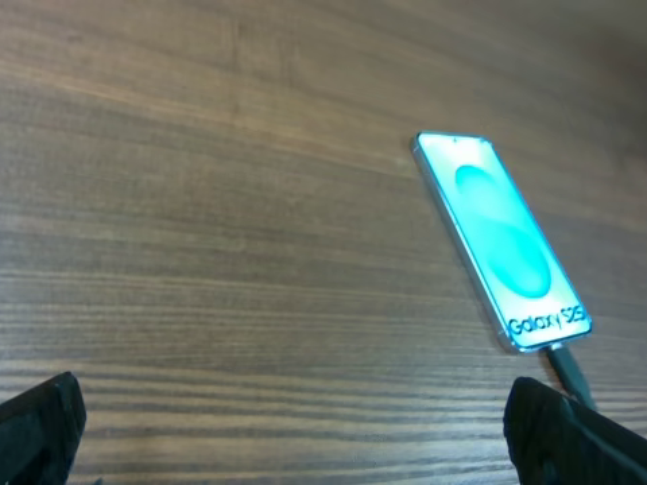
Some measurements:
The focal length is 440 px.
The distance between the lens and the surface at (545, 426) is 3.3 in.
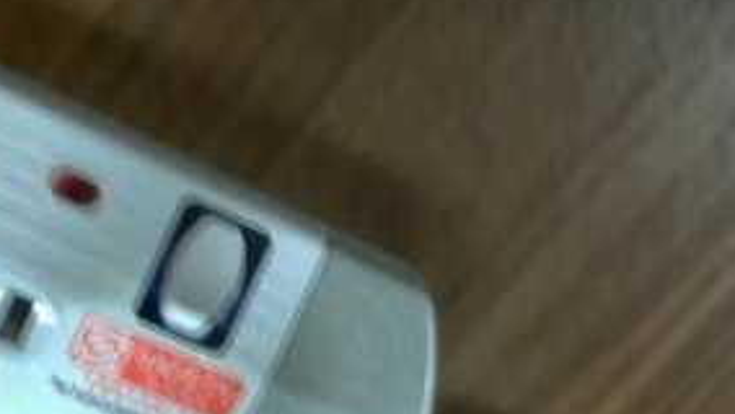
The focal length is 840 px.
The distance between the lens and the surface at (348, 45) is 5.7 in.
